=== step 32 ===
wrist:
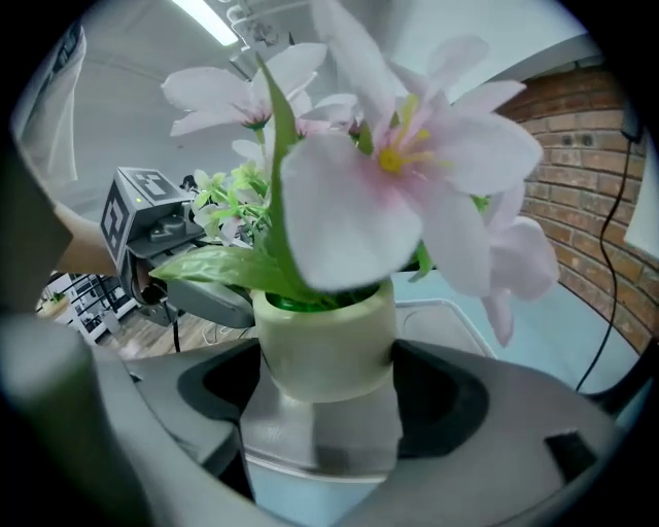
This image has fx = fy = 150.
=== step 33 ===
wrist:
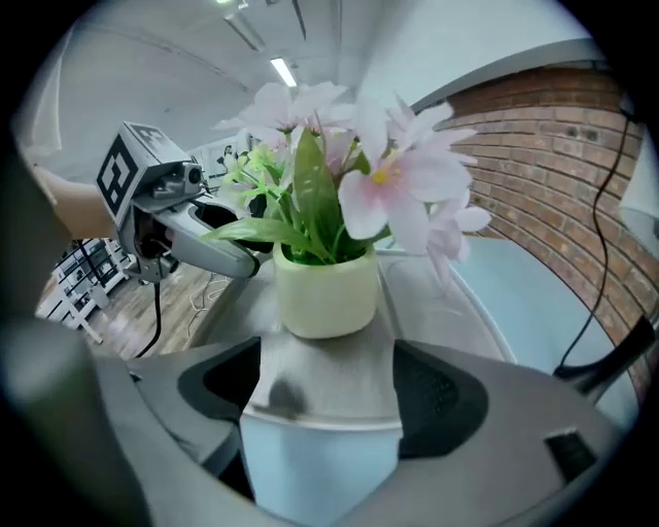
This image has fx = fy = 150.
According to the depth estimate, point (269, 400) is 9.6 cm from the camera.
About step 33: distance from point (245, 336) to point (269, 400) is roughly 7.4 cm
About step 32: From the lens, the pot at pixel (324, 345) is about 5.8 cm away.
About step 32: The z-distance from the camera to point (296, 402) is 13.3 cm.
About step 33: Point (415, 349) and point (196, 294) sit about 166.2 cm from each other.
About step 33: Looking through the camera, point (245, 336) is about 14.7 cm away.
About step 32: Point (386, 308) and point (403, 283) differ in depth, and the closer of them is point (386, 308).
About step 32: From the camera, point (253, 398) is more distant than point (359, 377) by 7.1 cm.
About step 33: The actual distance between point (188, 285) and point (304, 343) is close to 176.3 cm.
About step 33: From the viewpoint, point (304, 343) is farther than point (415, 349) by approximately 7.6 cm.
